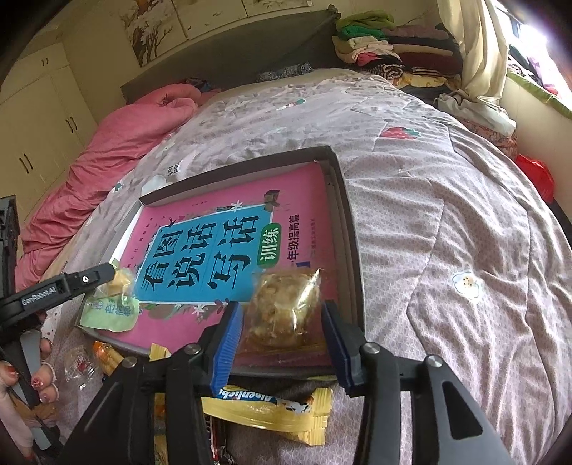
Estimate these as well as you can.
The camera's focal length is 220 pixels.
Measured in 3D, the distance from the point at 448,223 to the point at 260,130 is 0.415 m.
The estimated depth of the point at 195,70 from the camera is 1.327 m.
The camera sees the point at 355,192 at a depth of 0.214 m.
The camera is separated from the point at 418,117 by 0.332 m.
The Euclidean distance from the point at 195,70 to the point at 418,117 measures 1.950 m.
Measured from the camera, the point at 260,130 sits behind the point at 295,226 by 0.233 m.
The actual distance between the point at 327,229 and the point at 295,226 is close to 0.030 m.
